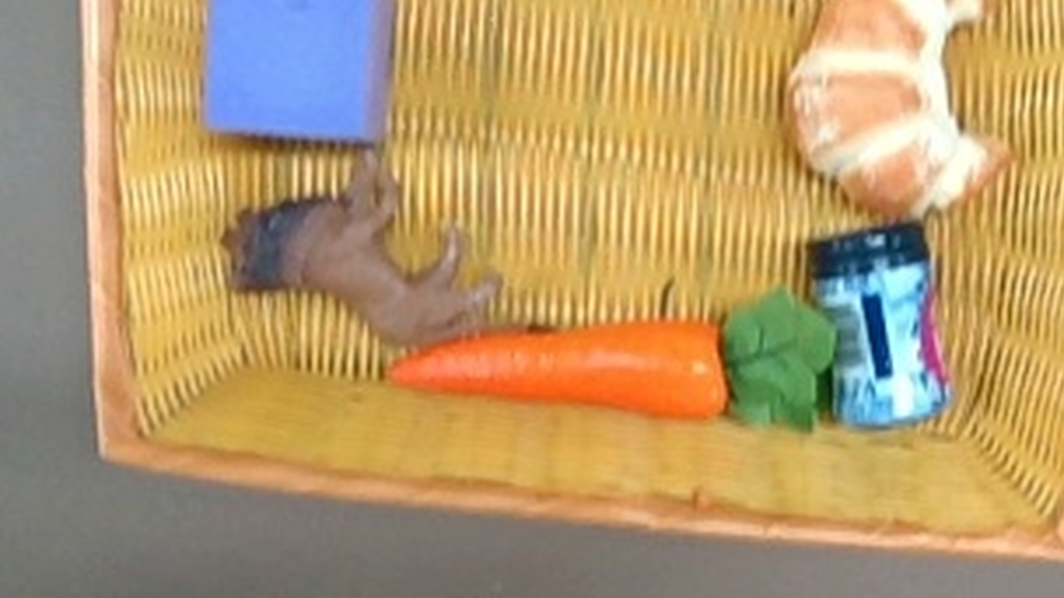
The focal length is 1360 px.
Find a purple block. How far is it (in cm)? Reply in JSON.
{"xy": [299, 33], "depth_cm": 49.5}
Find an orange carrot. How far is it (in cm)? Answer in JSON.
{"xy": [617, 365], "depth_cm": 54.9}
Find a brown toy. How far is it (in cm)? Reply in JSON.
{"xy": [306, 243], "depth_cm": 54.1}
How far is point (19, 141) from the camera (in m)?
0.57
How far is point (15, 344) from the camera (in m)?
0.58
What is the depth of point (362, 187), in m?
0.55
